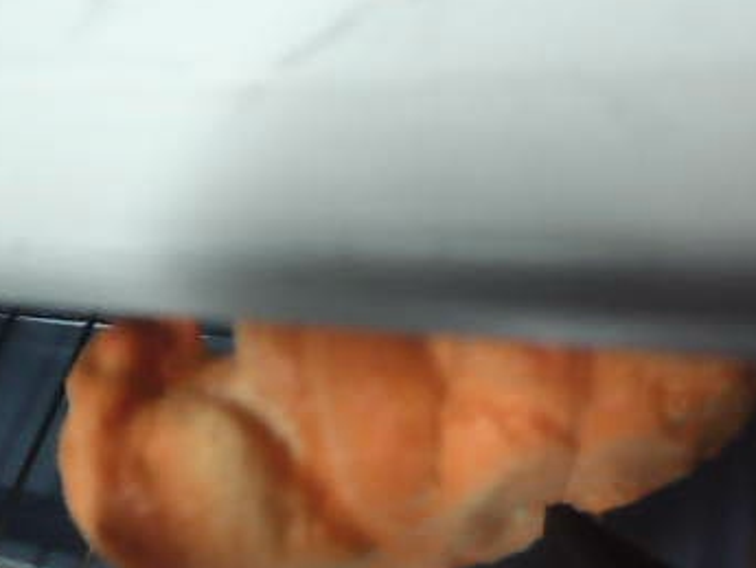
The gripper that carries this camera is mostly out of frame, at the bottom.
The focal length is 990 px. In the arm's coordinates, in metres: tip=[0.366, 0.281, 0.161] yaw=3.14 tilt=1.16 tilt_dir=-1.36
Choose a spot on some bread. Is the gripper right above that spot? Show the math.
Bread: pixel (384, 459)
Going straight down, the gripper lands at: (255, 541)
Gap right in the picture ~ 0.014 m
Gap up in the picture ~ 0.014 m
Picture right, in the arm's axes = (cos(yaw), sin(yaw)) = (cos(3.14), sin(3.14)) = (-1.000, 0.002)
Picture up, in the arm's axes = (-sin(yaw), cos(yaw)) = (-0.002, -1.000)
Move = gap right * picture right + gap up * picture up = 0.014 * (-1.000, 0.002) + 0.014 * (-0.002, -1.000) = (-0.014, -0.014) m
Goal = tip + move = (0.366, 0.281) + (-0.014, -0.014) = (0.352, 0.267) m
Length of the move = sqrt((-0.014)**2 + (-0.014)**2) = 0.01980 m
Lined up (within 0.02 m)? 0.01980 < 0.02, so yes
